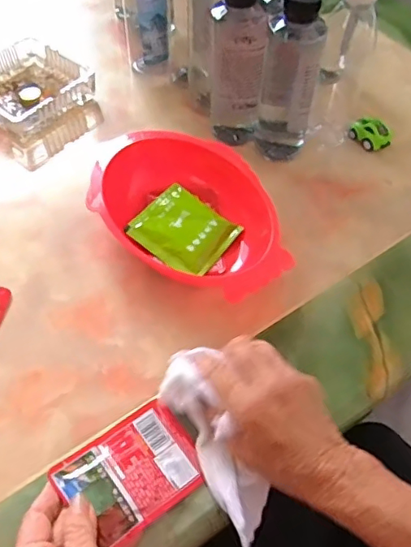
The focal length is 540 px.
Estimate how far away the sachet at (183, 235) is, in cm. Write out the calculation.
Edges: (145, 207), (221, 258)
True size ≈ 8.8 cm
Size in the image = √((221 - 145)² + (258 - 207)²) = 92 px
Distance = focal length · true size / size in the image = 540 · 8.8 / 92 = 51.7 cm
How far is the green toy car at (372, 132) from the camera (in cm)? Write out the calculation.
Edges: (347, 134), (391, 134)
True size ≈ 4.7 cm
Size in the image = 391 - 347 = 44 px
Distance = focal length · true size / size in the image = 540 · 4.7 / 44 = 57.7 cm
